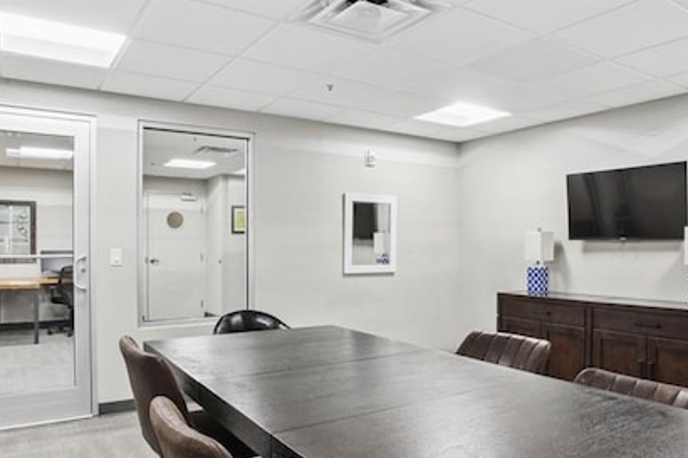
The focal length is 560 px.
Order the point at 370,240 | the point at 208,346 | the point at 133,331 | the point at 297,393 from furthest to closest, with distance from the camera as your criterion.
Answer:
1. the point at 370,240
2. the point at 133,331
3. the point at 208,346
4. the point at 297,393

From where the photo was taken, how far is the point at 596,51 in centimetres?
342

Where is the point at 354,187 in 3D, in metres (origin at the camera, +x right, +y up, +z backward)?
(0.11, 0.42, -5.67)

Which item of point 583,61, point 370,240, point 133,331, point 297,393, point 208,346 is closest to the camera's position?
point 297,393

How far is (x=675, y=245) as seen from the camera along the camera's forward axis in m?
4.32

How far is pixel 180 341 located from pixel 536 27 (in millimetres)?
2565

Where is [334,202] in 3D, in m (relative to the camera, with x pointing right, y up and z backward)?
(-0.09, 0.26, -5.55)

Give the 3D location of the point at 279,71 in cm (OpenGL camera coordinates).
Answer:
(-44, 108, -391)

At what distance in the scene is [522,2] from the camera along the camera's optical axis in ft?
9.12

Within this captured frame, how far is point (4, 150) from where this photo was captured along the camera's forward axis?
424 centimetres

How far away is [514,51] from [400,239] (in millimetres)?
2821

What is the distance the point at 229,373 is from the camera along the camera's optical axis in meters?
2.19

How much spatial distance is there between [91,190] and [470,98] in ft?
10.0

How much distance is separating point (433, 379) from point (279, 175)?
344cm

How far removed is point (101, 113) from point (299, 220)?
1.89 meters

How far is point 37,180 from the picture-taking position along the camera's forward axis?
429cm

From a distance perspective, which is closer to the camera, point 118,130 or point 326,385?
point 326,385

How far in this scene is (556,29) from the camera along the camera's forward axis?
3.10 metres

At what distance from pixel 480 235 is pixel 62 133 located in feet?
13.5

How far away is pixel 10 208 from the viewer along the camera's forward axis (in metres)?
4.11

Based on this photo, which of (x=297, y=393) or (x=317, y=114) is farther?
(x=317, y=114)

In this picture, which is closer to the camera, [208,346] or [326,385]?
[326,385]

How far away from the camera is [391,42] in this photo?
3356 millimetres
